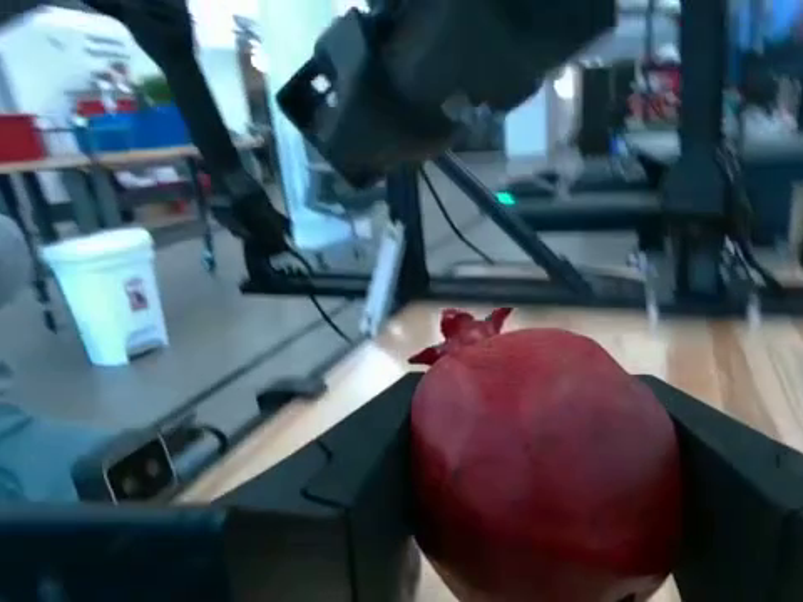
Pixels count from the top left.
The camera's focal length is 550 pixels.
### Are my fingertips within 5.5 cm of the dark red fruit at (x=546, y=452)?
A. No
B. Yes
B

